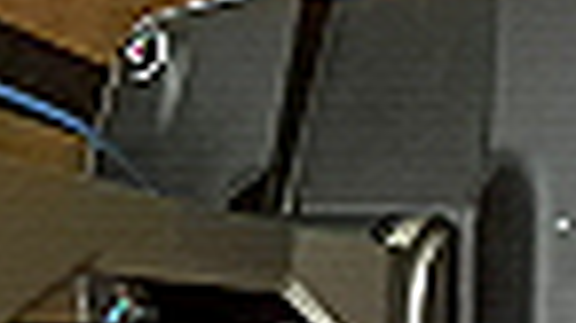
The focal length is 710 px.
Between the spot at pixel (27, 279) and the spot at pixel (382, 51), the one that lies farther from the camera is the spot at pixel (382, 51).
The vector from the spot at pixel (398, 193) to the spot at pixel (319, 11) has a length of 21.0cm.
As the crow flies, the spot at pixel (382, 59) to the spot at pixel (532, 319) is 27.5cm.
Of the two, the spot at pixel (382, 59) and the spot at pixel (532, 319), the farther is the spot at pixel (382, 59).
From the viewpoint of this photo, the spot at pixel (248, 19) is 67.4cm away.
